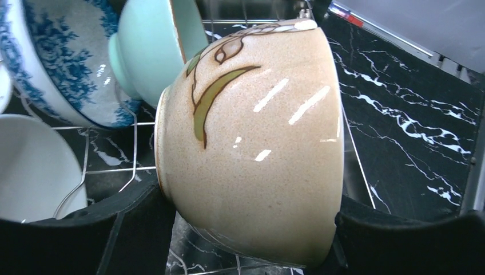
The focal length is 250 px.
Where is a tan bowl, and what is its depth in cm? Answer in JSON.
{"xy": [257, 144], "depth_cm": 7.4}
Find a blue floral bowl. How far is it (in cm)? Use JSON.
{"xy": [58, 63], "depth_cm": 20.6}
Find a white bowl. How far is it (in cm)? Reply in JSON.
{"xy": [35, 166], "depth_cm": 16.0}
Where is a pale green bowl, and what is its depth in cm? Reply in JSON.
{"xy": [151, 46], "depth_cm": 14.7}
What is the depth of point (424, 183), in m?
0.274
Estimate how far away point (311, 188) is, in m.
0.072
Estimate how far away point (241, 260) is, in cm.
22.4
